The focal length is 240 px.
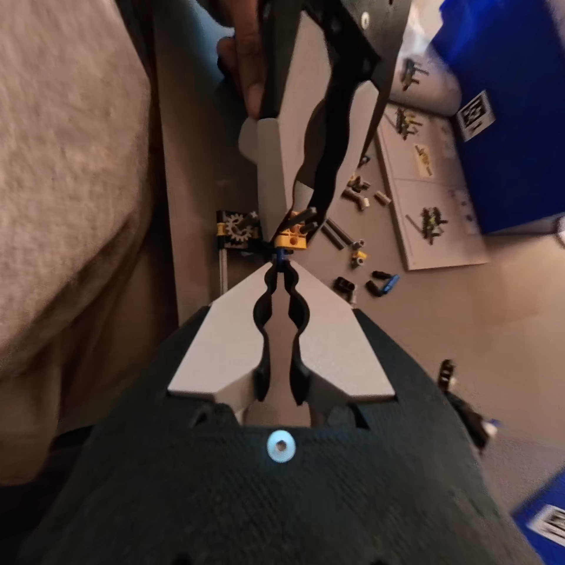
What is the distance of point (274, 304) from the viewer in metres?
0.172

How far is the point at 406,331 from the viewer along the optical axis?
0.695 feet

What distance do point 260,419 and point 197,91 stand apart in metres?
0.242

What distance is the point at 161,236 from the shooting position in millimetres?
167

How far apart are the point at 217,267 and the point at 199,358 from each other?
3.83 inches

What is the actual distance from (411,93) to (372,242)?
0.181 m

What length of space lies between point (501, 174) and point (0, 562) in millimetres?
452

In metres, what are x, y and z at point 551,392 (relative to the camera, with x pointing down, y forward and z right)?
(0.124, 0.268, 0.303)

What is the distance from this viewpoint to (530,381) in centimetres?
25.8

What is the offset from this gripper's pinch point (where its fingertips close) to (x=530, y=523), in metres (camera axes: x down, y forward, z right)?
(0.217, 0.047, 0.208)

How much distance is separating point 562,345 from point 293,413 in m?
0.367

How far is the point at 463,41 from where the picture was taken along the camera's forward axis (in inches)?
10.76

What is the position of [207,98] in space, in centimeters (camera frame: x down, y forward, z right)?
(-14.3, 18.4, -5.8)

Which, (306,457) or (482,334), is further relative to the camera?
(482,334)

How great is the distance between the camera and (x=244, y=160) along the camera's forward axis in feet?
0.610

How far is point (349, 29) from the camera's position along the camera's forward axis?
0.116 metres

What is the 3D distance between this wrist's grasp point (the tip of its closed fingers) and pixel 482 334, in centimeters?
23.9

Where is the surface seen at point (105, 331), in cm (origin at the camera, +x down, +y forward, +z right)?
(3.5, 16.9, -12.6)

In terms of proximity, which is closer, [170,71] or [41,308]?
[41,308]

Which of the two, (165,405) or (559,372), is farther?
(559,372)

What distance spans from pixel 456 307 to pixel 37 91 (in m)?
0.324

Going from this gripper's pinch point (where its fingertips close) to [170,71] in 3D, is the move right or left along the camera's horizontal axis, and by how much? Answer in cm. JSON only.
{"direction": "left", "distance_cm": 8.4}

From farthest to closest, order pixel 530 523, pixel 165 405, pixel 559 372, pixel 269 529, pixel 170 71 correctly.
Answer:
pixel 559 372, pixel 530 523, pixel 170 71, pixel 165 405, pixel 269 529

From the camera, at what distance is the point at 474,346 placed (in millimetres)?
239

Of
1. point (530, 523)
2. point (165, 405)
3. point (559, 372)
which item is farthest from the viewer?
point (559, 372)

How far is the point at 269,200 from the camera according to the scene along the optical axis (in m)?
0.133

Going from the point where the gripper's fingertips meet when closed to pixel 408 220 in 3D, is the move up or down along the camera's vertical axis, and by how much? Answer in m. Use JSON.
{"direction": "up", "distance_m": 0.048}
